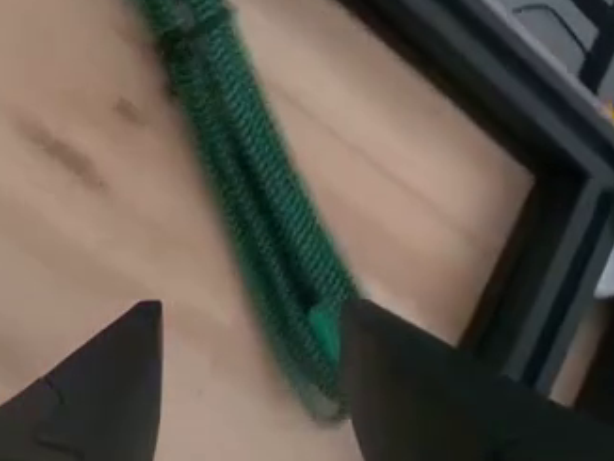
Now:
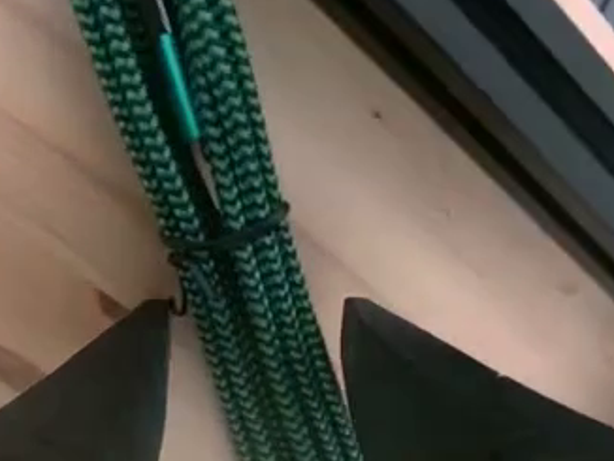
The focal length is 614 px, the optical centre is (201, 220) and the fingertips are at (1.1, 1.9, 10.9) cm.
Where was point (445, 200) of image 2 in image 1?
[345, 57]
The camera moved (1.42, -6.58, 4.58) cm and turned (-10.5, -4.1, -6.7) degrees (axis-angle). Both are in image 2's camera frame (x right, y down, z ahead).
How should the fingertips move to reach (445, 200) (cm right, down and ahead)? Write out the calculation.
In image 1: (345, 57)
Lens distortion: small
With the camera's turn undone = (345, 57) rotated by (10.5, 4.1, 6.7) degrees = (431, -53)
Shift in y = -53 - 200 = -253 px
Pixels from centre = -53 - 220 = -273 px
Depth = (focal length * move down - pixels from centre * move ahead) / shift = (614 * (-6.58) - (-273) * 4.58) / (-253) = (-4040.12 - (-1250.34)) / (-253) = -2789.78 / (-253) = 11.0 cm
Right of the camera = (x - centre x) * depth / focal length = (445 - 201) * 11.0 / 614 = 4.4 cm
Down from the camera = (y - centre y) * depth / focal length = (200 - 220) * 11.0 / 614 = -0.4 cm
From the fingertips = (right, down, depth) - fingertips = (4.4, -0.4, 11.0) - (1.1, 1.9, 10.9) = (3.3, -2.3, 0.1) cm
If I closed now, would that point be between the fingertips? no
